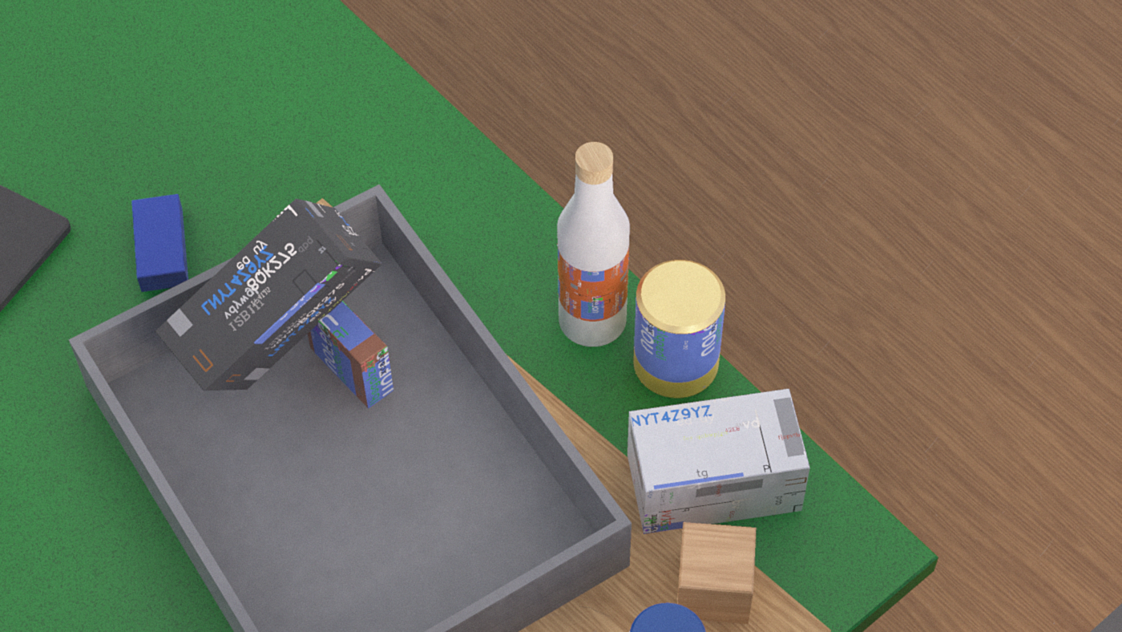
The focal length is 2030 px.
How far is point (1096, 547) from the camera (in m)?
2.600
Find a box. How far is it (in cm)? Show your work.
Position in the image: (353, 354)
Edges: (321, 319), (391, 392)
Apparent size = sqrt((391 - 321)**2 + (392 - 319)**2) = 101 px
Physical size ~ 9.1 cm
Depth = focal length * physical size / apparent size = 2030 * 9.1 / 101 = 182.9 cm
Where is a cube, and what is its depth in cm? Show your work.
Position in the image: (717, 571)
Edges: (712, 621), (720, 525)
Apparent size = sqrt((720 - 712)**2 + (621 - 525)**2) = 96 px
Physical size ~ 7.8 cm
Depth = focal length * physical size / apparent size = 2030 * 7.8 / 96 = 164.9 cm
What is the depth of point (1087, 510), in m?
2.630
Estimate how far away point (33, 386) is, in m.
1.766
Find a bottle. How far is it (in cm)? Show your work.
Position in the image: (593, 253)
Edges: (558, 244), (628, 244)
Apparent size = 628 - 558 = 70 px
Physical size ~ 5.8 cm
Depth = focal length * physical size / apparent size = 2030 * 5.8 / 70 = 168.2 cm
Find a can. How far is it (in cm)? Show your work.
Position in the image: (678, 328)
Edges: (635, 326), (721, 331)
Apparent size = sqrt((721 - 635)**2 + (331 - 326)**2) = 86 px
Physical size ~ 7.2 cm
Depth = focal length * physical size / apparent size = 2030 * 7.2 / 86 = 170.0 cm
